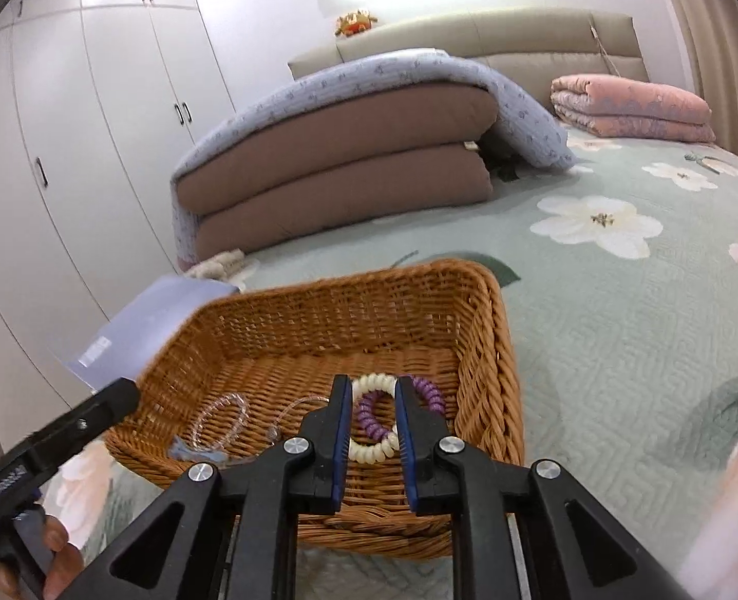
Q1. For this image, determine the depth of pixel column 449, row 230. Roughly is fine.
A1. about 42 cm

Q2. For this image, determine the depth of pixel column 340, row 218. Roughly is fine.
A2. about 53 cm

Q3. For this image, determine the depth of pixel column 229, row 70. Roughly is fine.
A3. about 145 cm

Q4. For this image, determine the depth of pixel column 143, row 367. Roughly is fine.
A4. about 32 cm

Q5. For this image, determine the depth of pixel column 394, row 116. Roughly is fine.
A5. about 44 cm

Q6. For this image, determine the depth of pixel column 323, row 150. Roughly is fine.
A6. about 48 cm

